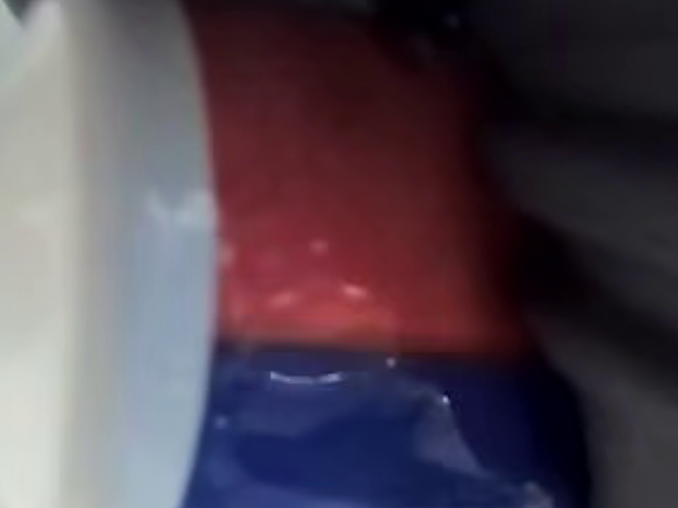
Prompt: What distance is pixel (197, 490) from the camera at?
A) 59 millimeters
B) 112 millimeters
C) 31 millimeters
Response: A

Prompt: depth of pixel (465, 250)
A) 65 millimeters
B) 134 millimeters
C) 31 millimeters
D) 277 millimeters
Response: A

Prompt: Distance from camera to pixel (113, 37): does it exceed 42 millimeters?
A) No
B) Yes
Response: B

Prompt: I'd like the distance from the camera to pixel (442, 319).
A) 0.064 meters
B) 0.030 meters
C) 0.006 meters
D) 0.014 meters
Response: A

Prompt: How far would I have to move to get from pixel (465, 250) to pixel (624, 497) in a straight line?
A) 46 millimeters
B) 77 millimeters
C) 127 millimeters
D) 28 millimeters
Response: D

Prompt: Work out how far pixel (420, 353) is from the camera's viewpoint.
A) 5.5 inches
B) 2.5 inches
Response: B

